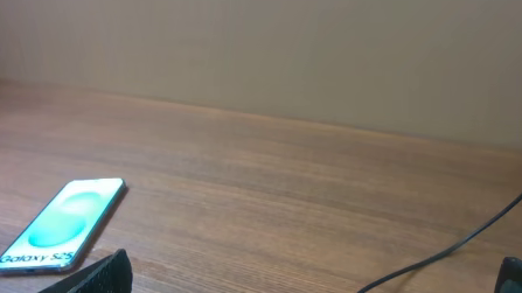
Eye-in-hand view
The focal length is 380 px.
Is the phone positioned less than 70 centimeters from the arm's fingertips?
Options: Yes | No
Yes
